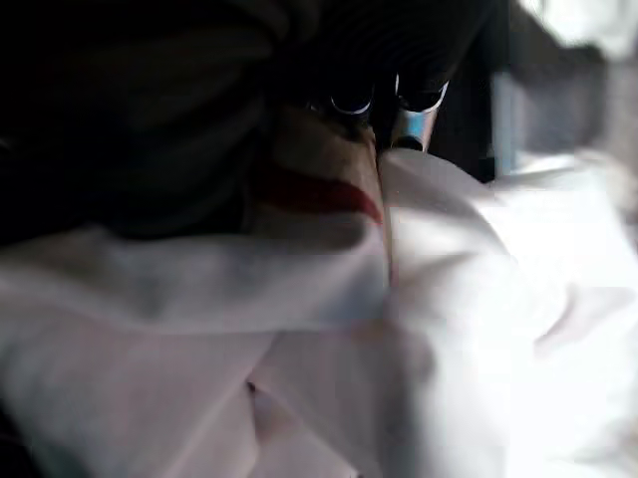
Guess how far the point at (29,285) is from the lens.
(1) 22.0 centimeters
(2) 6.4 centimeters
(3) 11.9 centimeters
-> (2)
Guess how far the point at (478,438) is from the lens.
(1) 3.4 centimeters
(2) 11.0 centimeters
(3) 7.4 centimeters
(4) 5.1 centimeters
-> (3)
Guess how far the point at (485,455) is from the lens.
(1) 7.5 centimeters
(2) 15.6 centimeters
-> (1)
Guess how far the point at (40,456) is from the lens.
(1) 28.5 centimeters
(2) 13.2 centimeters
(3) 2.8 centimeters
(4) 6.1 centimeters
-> (4)
